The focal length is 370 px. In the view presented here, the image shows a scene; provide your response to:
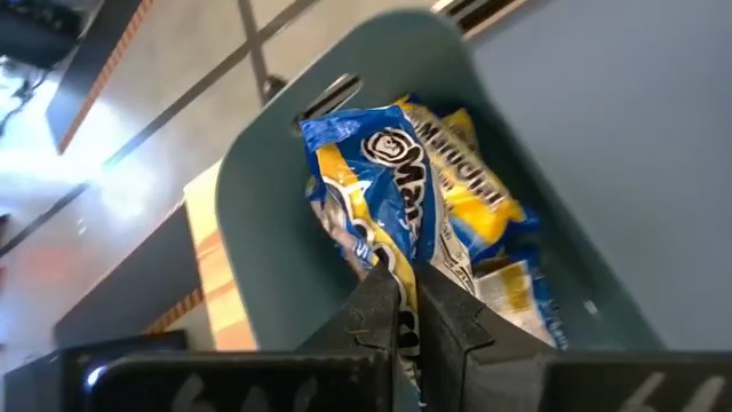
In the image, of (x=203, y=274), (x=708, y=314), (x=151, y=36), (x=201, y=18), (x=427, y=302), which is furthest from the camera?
(x=151, y=36)

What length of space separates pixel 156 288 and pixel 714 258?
7.437ft

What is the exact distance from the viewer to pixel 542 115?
269 millimetres

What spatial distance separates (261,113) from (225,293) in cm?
23.5

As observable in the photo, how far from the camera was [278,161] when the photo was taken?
0.908ft

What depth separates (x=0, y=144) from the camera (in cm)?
335.5

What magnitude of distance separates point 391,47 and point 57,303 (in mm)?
3281

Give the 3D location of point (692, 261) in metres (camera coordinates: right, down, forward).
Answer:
(0.193, 0.031, 0.219)

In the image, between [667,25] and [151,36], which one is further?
[151,36]

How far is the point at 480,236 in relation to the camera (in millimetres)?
218

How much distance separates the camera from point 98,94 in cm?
253.3

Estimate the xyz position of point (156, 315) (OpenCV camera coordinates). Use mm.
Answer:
(-1138, 565, 1963)

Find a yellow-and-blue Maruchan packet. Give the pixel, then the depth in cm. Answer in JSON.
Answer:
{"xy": [403, 218], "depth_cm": 10.3}

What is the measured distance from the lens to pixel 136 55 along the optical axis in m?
2.32

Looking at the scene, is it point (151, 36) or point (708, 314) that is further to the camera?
point (151, 36)

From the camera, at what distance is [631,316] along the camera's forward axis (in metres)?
0.23

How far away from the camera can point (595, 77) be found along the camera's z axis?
10.05 inches

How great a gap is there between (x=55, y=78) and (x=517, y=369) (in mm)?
3973
